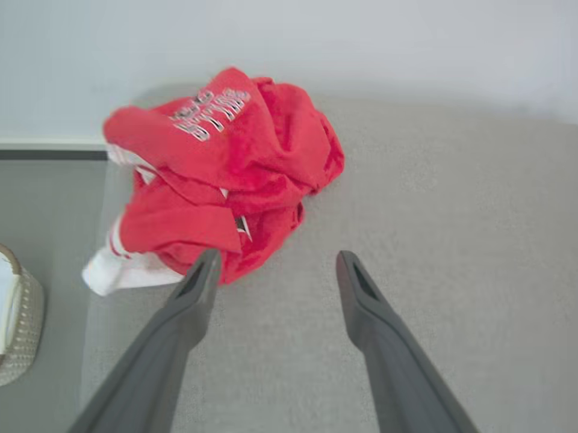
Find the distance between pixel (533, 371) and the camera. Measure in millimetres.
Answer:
259 mm
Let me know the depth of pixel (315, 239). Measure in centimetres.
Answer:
31.1 cm
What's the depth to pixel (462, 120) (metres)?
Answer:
0.400 m
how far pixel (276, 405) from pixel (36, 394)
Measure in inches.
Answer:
18.2 in
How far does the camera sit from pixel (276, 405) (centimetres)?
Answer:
23.5 cm
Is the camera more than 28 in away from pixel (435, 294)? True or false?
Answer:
false
